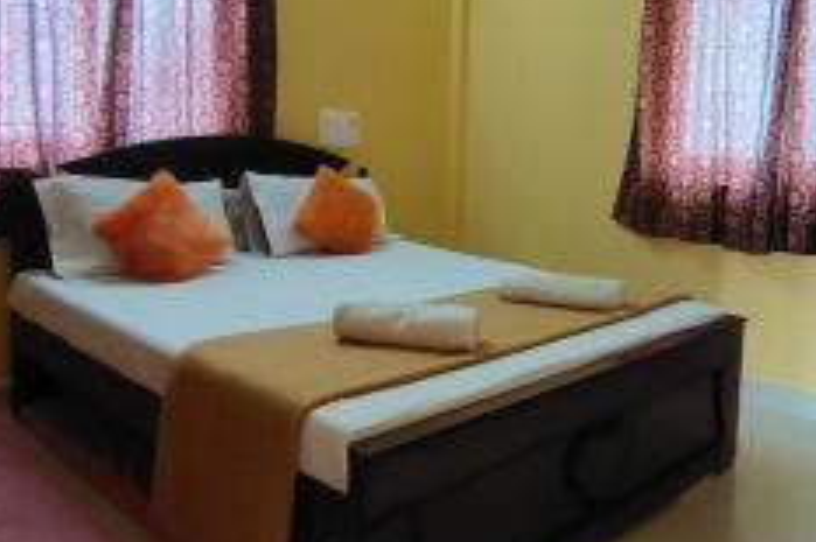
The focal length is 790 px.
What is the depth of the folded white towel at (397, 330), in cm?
190.4
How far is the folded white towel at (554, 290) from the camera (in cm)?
239.6
